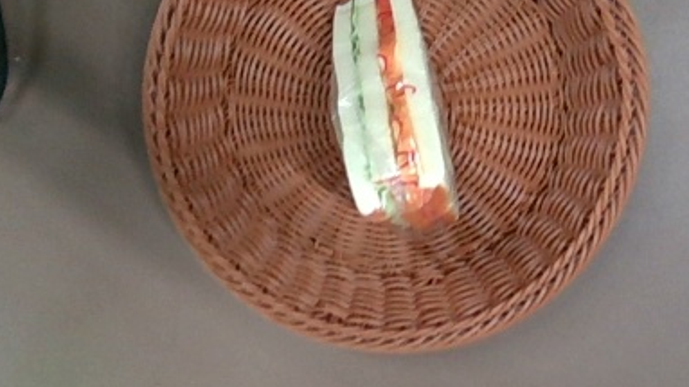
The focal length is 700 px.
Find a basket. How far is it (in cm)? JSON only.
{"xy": [238, 211], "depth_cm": 45.5}
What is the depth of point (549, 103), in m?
0.432
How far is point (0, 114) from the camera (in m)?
0.484
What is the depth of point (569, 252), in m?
0.407
